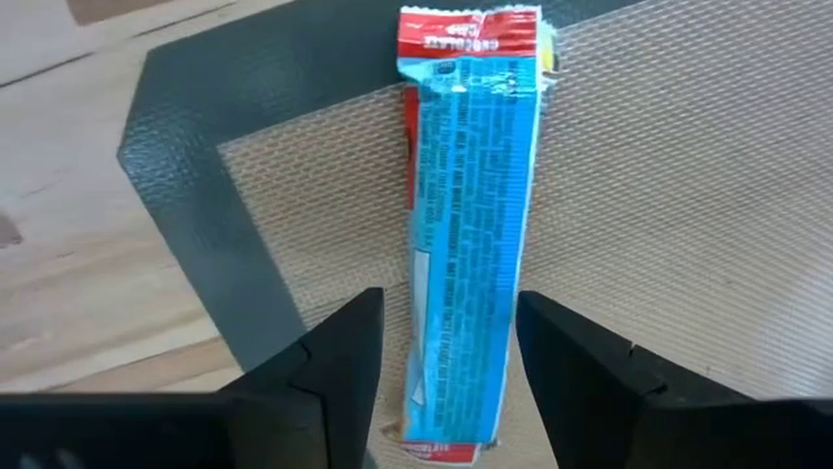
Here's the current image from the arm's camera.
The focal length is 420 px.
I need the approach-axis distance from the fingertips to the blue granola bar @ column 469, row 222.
6 millimetres
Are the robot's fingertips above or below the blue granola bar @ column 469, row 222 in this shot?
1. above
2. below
2
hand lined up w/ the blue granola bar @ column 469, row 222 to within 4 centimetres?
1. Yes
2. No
1
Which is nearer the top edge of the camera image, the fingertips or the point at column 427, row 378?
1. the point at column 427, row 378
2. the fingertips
2
